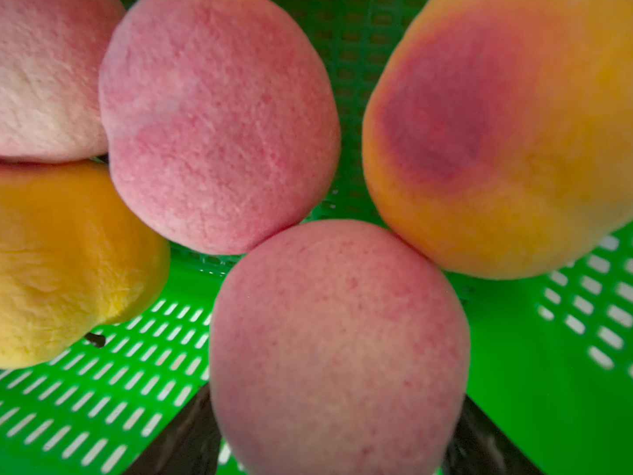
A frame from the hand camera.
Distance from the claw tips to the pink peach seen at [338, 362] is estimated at 3 centimeters.
